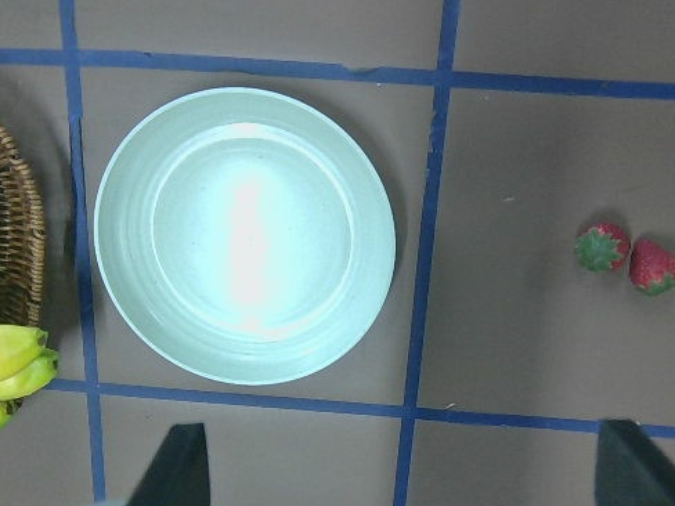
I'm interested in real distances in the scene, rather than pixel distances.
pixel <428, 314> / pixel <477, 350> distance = 1.8 inches
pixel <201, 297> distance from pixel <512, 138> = 9.2 inches
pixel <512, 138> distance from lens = 16.3 inches
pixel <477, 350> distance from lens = 17.9 inches
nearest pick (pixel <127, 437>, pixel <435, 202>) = pixel <435, 202>
